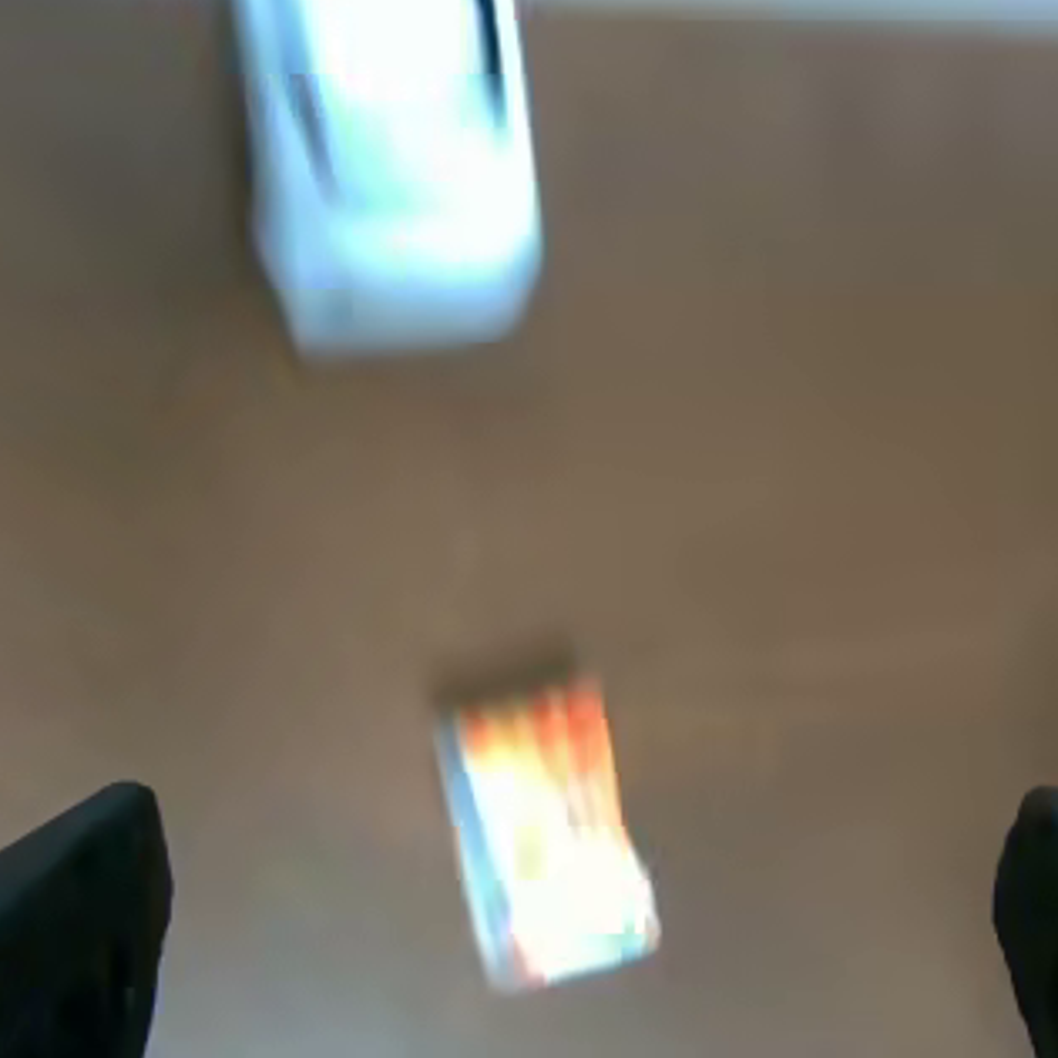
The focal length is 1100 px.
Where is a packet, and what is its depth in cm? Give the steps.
Position in the image: (542, 834)
Opposite edges: (500, 664), (580, 977)
Span in the image = √((580 - 500)² + (977 - 664)²) = 323 px
Real span ≈ 10.2 cm
Depth = focal length · real span / span in the image = 1100 · 10.2 / 323 = 34.7 cm
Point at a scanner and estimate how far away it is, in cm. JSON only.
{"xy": [387, 146], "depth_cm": 32.8}
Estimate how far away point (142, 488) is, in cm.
33.7
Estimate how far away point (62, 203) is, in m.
0.349
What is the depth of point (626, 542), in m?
0.390
